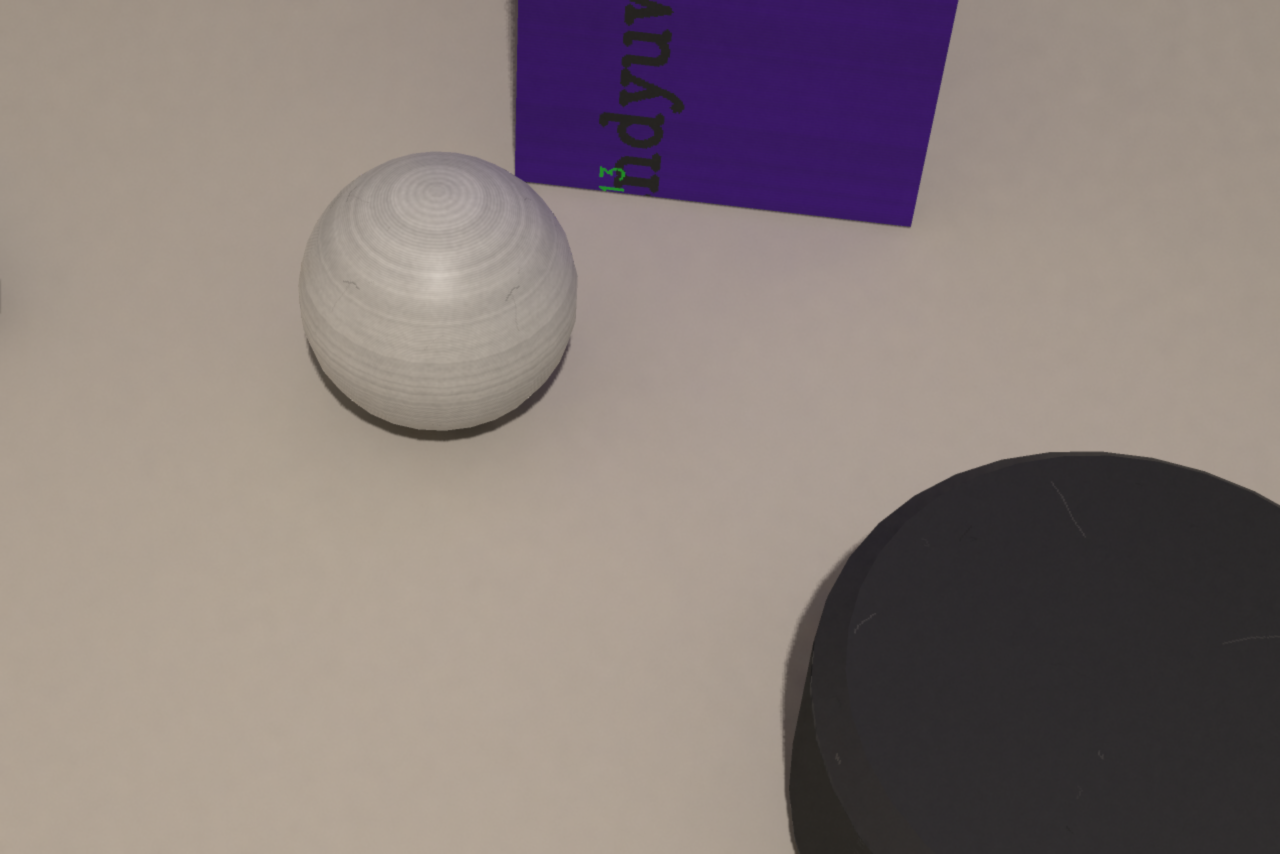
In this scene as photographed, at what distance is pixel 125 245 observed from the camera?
1.249 ft

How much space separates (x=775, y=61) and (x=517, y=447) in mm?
76

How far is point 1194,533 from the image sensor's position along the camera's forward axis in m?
0.310

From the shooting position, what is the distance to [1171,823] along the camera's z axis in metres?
0.280

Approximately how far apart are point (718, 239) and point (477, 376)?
0.072 metres

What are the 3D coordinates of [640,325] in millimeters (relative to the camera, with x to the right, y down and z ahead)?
(0, -17, 376)

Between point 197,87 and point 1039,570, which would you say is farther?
point 197,87

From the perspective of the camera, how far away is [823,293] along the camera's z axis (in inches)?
15.07

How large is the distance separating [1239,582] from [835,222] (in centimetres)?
11.5

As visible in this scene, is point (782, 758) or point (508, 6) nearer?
point (782, 758)

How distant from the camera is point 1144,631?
29.9 centimetres

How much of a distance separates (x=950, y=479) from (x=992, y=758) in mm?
47

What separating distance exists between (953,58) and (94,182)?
158 mm

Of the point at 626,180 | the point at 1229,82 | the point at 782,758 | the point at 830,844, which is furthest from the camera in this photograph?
the point at 1229,82

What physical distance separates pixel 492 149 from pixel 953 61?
0.090 meters

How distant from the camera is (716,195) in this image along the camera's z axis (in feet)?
1.287

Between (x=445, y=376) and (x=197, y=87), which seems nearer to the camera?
(x=445, y=376)

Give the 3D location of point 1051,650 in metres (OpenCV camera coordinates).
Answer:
(0.054, 0.029, 0.296)

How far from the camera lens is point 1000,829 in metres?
0.278

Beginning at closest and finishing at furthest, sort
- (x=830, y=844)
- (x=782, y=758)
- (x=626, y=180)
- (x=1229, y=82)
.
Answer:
(x=830, y=844), (x=782, y=758), (x=626, y=180), (x=1229, y=82)

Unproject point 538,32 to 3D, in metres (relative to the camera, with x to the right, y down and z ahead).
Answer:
(-0.017, -0.064, 0.369)

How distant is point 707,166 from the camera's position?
0.387 meters

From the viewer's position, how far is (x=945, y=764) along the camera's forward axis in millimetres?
284
